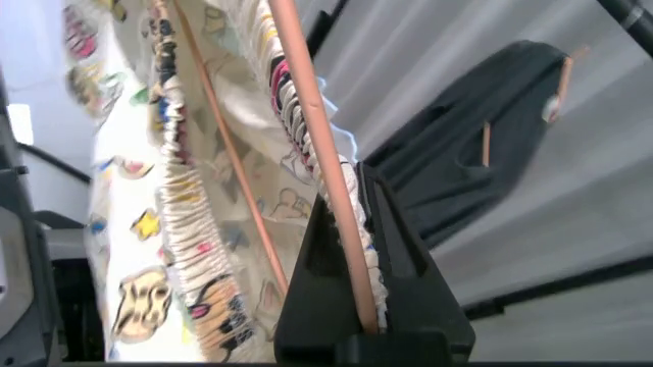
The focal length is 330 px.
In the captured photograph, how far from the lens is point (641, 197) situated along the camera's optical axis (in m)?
0.83

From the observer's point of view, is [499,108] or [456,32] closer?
[499,108]

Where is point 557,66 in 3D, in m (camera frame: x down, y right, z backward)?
(-0.163, 0.322, -0.448)

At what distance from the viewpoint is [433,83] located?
1277 millimetres

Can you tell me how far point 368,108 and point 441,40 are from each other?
1.494 ft

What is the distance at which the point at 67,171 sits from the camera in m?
1.03

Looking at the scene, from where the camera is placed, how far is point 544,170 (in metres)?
1.00

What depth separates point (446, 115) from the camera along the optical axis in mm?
653

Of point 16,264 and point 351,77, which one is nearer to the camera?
point 16,264

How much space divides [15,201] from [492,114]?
0.63m

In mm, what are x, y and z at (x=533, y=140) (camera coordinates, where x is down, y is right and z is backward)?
(-54, 255, -399)

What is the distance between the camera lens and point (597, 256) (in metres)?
0.92

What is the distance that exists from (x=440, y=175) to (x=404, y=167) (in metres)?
0.19

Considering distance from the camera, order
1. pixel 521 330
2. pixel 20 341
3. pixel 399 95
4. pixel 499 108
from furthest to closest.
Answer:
1. pixel 399 95
2. pixel 521 330
3. pixel 499 108
4. pixel 20 341

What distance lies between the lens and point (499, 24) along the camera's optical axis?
3.457ft

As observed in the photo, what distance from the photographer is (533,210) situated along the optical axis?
104.0 cm

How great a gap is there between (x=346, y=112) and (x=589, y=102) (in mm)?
999

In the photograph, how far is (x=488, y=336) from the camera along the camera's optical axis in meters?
1.23

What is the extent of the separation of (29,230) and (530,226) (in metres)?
1.21

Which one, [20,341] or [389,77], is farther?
[389,77]

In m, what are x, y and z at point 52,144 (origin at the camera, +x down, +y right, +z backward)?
(-0.131, -0.881, -1.051)

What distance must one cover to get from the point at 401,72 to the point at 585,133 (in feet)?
2.35

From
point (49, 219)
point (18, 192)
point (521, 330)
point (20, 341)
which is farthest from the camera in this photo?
point (521, 330)
